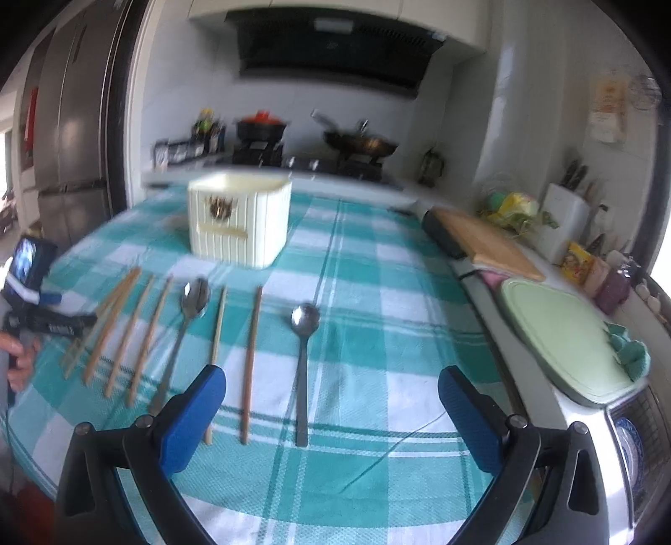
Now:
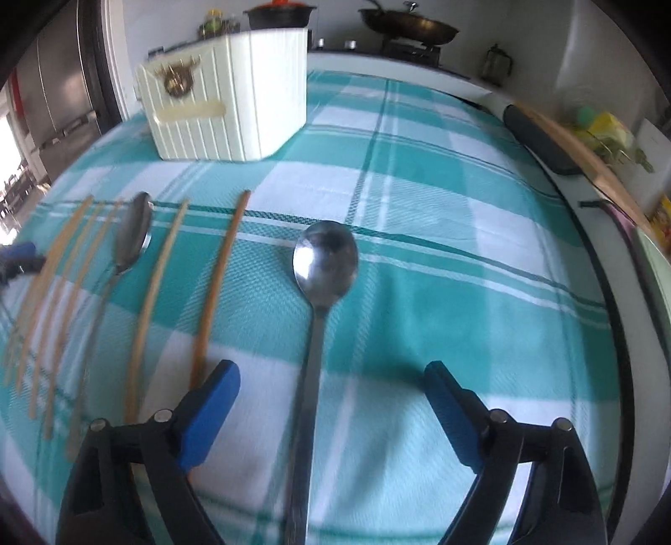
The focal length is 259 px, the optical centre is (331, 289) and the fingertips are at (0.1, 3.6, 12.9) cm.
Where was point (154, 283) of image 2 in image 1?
[217, 326]
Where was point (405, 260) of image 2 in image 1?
[342, 319]
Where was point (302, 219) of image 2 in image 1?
[291, 302]
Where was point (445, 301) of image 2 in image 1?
[361, 335]
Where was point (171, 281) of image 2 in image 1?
[227, 326]
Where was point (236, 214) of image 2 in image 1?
[257, 298]
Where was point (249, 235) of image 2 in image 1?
[266, 309]
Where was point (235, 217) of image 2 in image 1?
[257, 300]
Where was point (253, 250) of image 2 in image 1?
[269, 315]
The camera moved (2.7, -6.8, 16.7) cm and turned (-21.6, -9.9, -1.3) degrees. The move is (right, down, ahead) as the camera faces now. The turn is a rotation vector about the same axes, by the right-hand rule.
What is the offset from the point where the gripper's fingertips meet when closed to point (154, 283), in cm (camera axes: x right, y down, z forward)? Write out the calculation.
Same point in image 1: (217, 326)
Lens distortion: too large to triangulate
Estimated depth ≈ 13.5 cm
Right of the camera ≈ -11.1 cm
Down from the camera ≈ -0.4 cm
From the fingertips = (right, down, depth) - fingertips = (-11.1, -0.4, 13.5) - (0.1, 3.6, 12.9) = (-11.2, -4.0, 0.6) cm
Would the fingertips close on that exact spot? no
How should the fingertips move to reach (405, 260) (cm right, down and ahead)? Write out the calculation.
Same point in image 1: (342, 319)
Lens distortion: small
With the camera's turn undone = (342, 319) rotated by (21.6, 9.9, 1.3) degrees = (390, 220)
Shift in y = 220 - 260 = -40 px
Pixels from centre = 220 - 289 = -69 px
Depth = (focal length * move down - pixels from centre * move ahead) / shift = (259 * (-6.8) - (-69) * 16.7) / (-40) = (-1761.2 - (-1152.3)) / (-40) = -608.9 / (-40) = 15.2 cm
Right of the camera ≈ 4.5 cm
Down from the camera ≈ -1.8 cm
From the fingertips = (right, down, depth) - fingertips = (4.5, -1.8, 15.2) - (0.1, 3.6, 12.9) = (4.4, -5.4, 2.3) cm
Would the fingertips close on that exact spot? no
